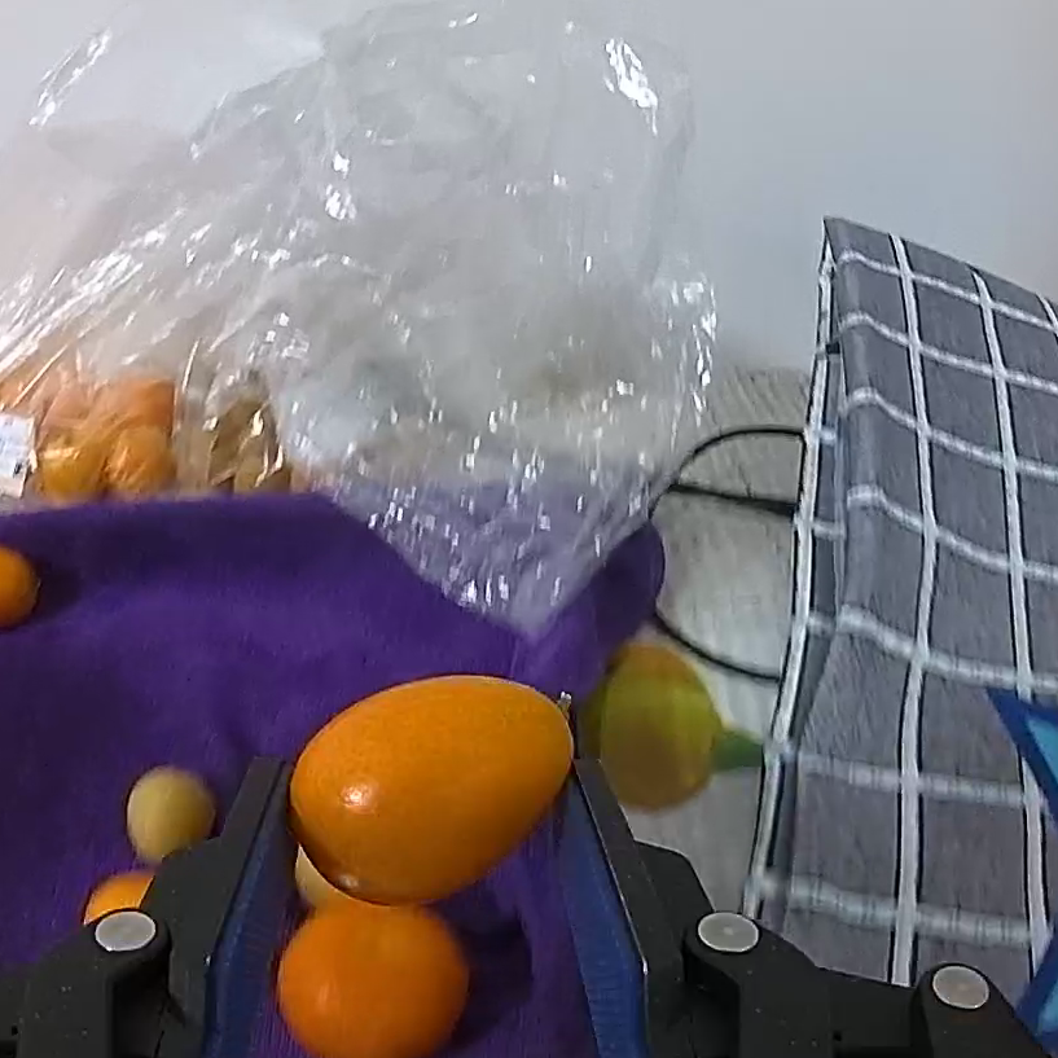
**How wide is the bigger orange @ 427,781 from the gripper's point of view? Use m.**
0.03 meters

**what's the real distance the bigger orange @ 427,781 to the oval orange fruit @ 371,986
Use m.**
0.07 meters

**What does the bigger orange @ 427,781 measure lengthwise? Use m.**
0.04 meters

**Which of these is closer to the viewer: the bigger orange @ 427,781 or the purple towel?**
The bigger orange

